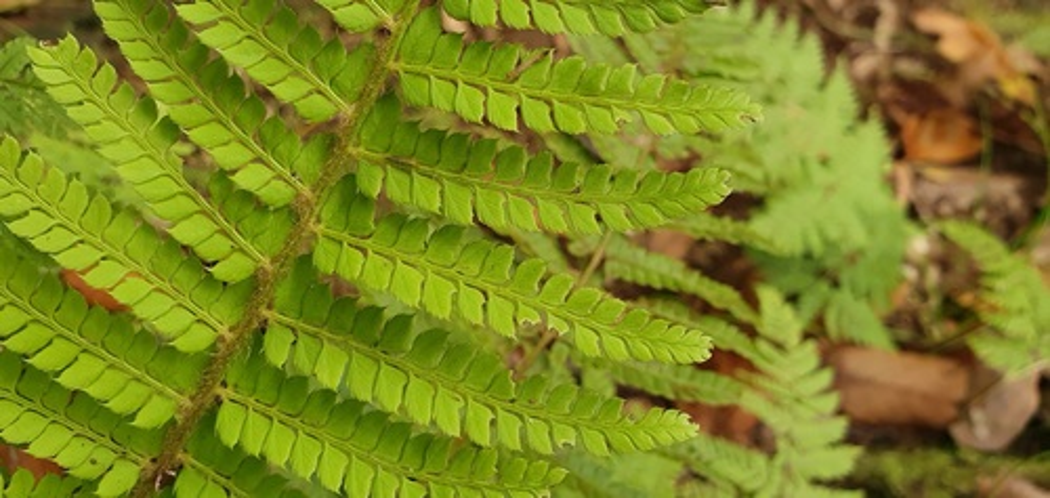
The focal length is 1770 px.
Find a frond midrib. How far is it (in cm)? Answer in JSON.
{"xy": [496, 288], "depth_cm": 38.9}
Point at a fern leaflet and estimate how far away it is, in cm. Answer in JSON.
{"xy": [517, 183], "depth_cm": 38.8}
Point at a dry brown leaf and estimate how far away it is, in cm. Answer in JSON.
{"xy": [899, 385], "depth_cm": 81.5}
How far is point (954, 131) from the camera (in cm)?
96.2
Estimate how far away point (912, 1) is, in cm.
102.1
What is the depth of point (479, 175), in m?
0.39
